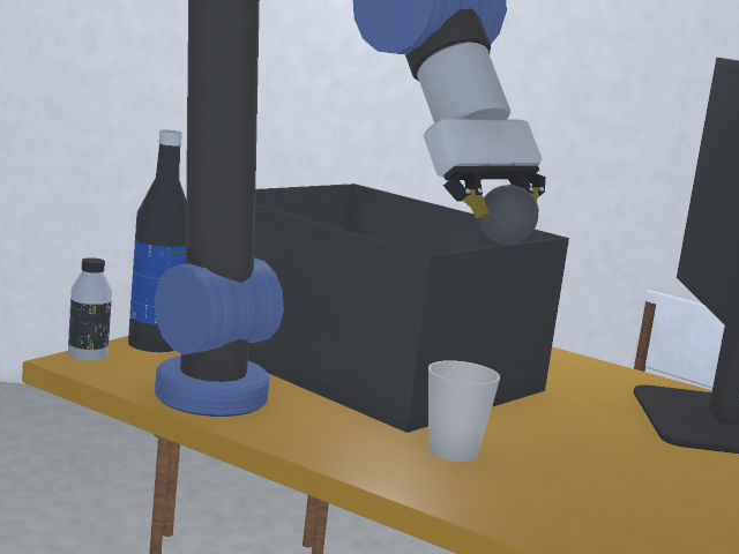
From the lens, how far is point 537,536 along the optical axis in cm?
114.6

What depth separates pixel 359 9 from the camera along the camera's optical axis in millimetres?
1150

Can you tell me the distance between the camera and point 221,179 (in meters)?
1.33

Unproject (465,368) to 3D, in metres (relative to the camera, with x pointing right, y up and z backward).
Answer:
(0.114, -0.109, -1.356)

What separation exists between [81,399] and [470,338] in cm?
49.3

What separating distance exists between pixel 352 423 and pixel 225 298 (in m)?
0.22

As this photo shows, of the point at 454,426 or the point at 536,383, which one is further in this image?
the point at 536,383

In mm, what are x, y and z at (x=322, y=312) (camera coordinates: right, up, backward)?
(-60, -45, -1459)

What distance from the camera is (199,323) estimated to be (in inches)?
52.52

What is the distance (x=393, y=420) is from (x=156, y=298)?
325mm

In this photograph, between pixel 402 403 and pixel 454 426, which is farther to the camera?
pixel 402 403

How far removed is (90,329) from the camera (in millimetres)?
1496

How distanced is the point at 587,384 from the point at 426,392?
1.175 feet

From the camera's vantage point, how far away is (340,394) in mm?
1453

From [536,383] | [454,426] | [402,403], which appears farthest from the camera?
[536,383]

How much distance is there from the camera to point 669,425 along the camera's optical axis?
1.49 metres

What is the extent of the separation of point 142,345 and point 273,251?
0.23 meters

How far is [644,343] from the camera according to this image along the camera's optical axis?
280.1 centimetres

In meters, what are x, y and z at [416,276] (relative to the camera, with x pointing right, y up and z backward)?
(0.055, 0.001, -1.350)

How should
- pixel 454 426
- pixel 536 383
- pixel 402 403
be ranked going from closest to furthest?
1. pixel 454 426
2. pixel 402 403
3. pixel 536 383

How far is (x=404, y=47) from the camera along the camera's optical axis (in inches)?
43.89

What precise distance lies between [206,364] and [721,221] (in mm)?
738
